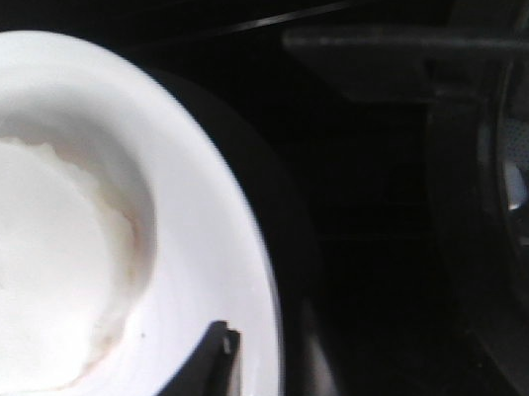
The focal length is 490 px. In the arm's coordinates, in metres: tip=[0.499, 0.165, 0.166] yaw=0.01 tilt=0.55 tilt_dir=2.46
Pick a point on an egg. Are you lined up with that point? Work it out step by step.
Egg: at (41, 250)
Spot straight below the gripper: (295, 339)
Offset right in the picture ~ -0.090 m
Offset up in the picture ~ 0.023 m
Picture right, in the arm's axes = (cos(yaw), sin(yaw)) = (cos(0.01), sin(0.01)) = (1.000, 0.010)
Picture up, in the arm's axes = (-sin(yaw), cos(yaw)) = (-0.010, 1.000)
Move = offset right * picture right + offset up * picture up = -0.090 * (1.000, 0.010) + 0.023 * (-0.010, 1.000) = (-0.090, 0.022) m
Target = tip + move = (0.499, 0.165) + (-0.090, 0.022) = (0.409, 0.187) m
Length of the move = sqrt((-0.090)**2 + 0.022**2) = 0.093 m
Lined up (within 0.02 m)? 0.093 >= 0.02, so no
